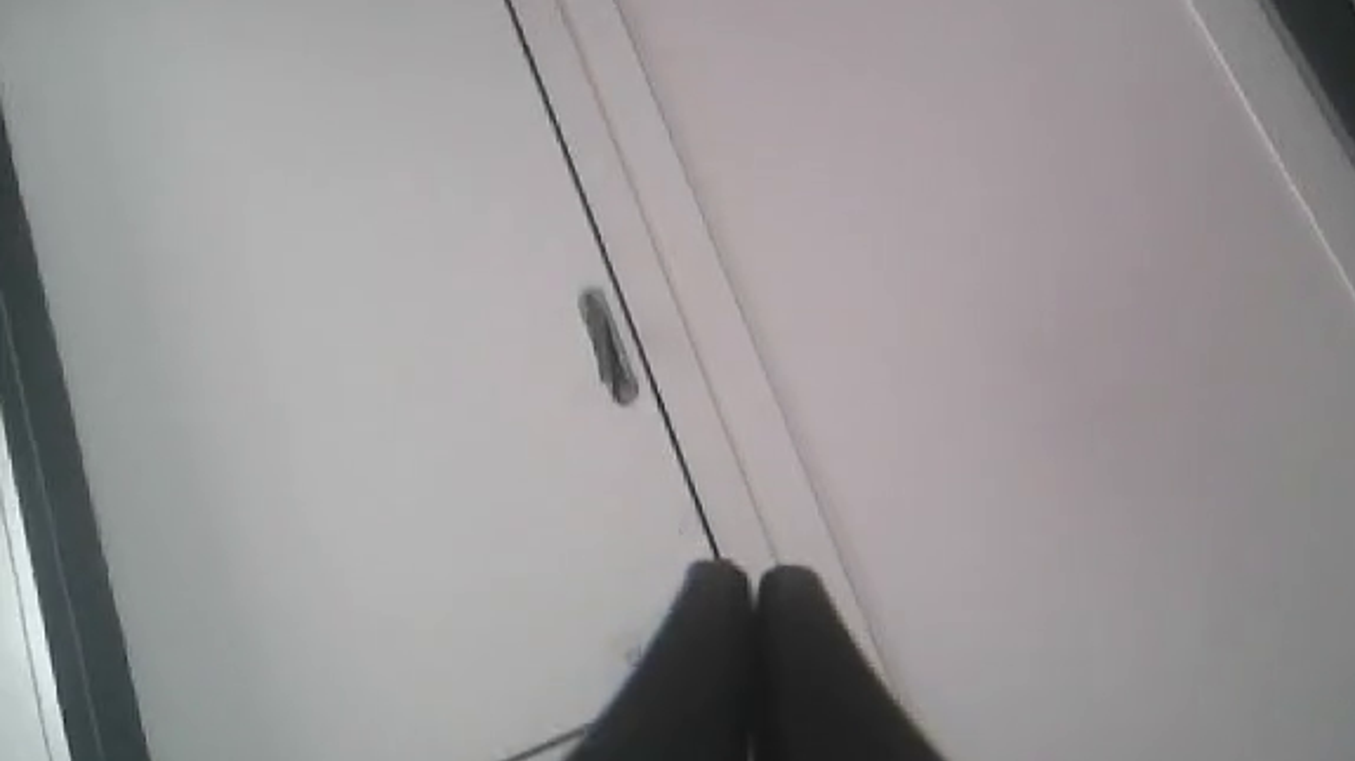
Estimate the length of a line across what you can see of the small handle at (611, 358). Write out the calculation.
Real span ≈ 14.7 cm
Endpoints: (584, 292), (629, 403)
Span in the image = √((629 − 584)² + (403 − 292)²) = 120 px
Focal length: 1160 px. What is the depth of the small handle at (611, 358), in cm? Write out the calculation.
Depth = focal length × real span / span in the image = 1160 × 14.7 / 120 = 142.1 cm
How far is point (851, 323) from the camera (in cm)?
133.1
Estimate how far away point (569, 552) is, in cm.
137.4
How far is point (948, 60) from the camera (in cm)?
137.4
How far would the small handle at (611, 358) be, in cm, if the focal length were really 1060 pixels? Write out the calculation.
Depth = focal length × real span / span in the image = 1060 × 14.7 / 120 = 129.8 cm
